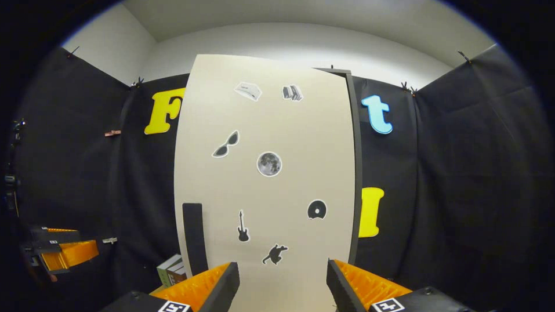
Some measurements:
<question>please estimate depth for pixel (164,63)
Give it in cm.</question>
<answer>81.7</answer>
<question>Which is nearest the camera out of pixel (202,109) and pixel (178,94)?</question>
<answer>pixel (202,109)</answer>
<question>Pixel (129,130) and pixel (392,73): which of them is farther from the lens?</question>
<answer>pixel (392,73)</answer>
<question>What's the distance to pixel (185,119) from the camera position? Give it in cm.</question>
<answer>32.8</answer>
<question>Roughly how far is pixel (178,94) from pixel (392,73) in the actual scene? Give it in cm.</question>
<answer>135.5</answer>
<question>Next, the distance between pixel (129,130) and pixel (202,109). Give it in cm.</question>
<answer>67.8</answer>
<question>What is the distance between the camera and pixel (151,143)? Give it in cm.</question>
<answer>72.2</answer>
